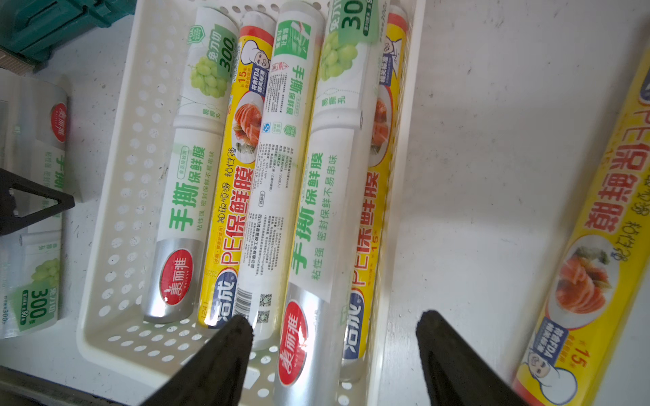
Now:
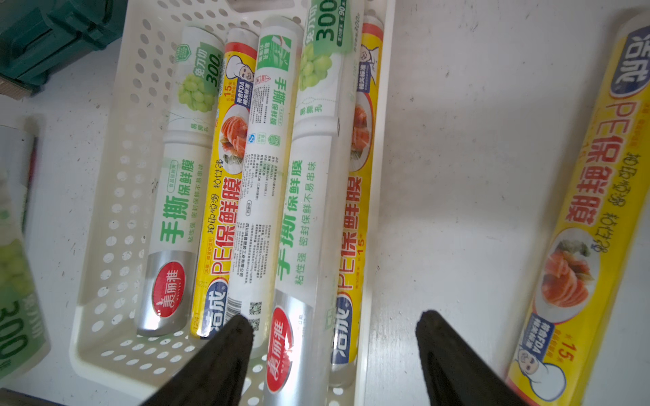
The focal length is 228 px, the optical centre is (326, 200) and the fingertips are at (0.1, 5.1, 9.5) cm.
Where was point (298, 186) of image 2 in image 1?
[317, 180]
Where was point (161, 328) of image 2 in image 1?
[167, 315]
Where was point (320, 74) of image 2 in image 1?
[344, 64]
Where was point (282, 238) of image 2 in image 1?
[298, 231]
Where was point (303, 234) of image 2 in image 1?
[321, 229]
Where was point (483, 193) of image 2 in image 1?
[500, 194]
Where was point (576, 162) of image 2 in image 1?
[598, 168]
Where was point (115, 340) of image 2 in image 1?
[121, 326]
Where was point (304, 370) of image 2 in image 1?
[317, 365]
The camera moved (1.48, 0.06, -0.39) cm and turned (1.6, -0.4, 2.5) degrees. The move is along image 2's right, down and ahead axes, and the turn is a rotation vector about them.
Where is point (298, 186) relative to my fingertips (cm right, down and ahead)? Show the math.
Same point in image 1: (317, 180)
Lens distortion: small
Without the rotation = (317, 180) rotated by (-1.6, 0.4, -2.5) degrees = (318, 187)
Parallax in x = 318 − 298 = 20 px
Pixels from centre = 318 − 326 = -8 px
Depth = (focal length × move right − pixels from centre × move ahead) ÷ parallax = (228 × 1.48 − (-8) × (-0.39)) ÷ 20 = (337.44 − 3.12) ÷ 20 = 334.32 ÷ 20 = 16.7 cm
Right of the camera = (x − centre x) × depth ÷ focal length = (298 − 326) × 16.7 ÷ 228 = -2.1 cm
Down from the camera = (y − centre y) × depth ÷ focal length = (186 − 200) × 16.7 ÷ 228 = -1.0 cm
Offset = (right, down, depth) − fingertips = (-2.1, -1.0, 16.7) − (0.1, 5.1, 9.5) = (-2.2, -6.1, 7.2) cm
Would closing now pinch that exact spot? no
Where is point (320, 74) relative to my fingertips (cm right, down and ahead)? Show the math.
Same point in image 1: (344, 64)
Lens distortion: small
Without the rotation = (344, 64) rotated by (-1.6, 0.4, -2.5) degrees = (340, 72)
Parallax in x = 340 − 320 = 20 px
Pixels from centre = 340 − 326 = 14 px
Depth = (focal length × move right − pixels from centre × move ahead) ÷ parallax = (228 × 1.48 − 14 × (-0.39)) ÷ 20 = (337.44 − (-5.46)) ÷ 20 = 342.9 ÷ 20 = 17.1 cm
Right of the camera ≈ -0.5 cm
Down from the camera ≈ -8.8 cm
Offset = (right, down, depth) − fingertips = (-0.5, -8.8, 17.1) − (0.1, 5.1, 9.5) = (-0.6, -13.9, 7.6) cm
Would closing now pinch that exact spot? no
